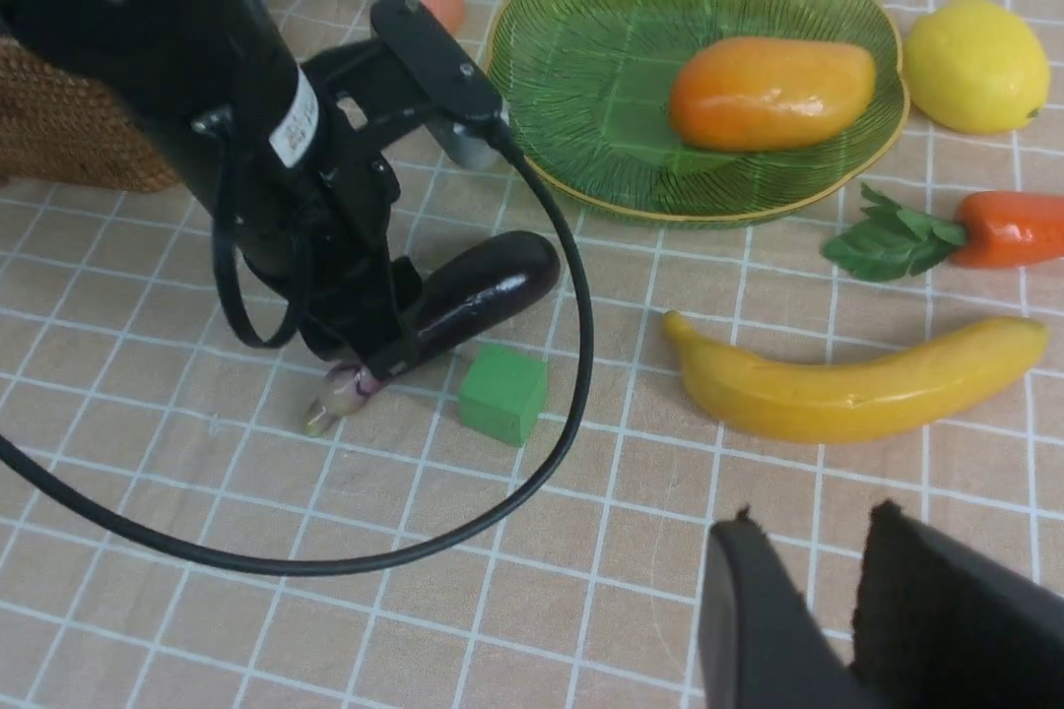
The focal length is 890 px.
In reality, the green cube is 0.05 m wide.
Measured point to point, the green cube at (504, 393) and the dark purple eggplant at (483, 287) are 0.07 m apart.
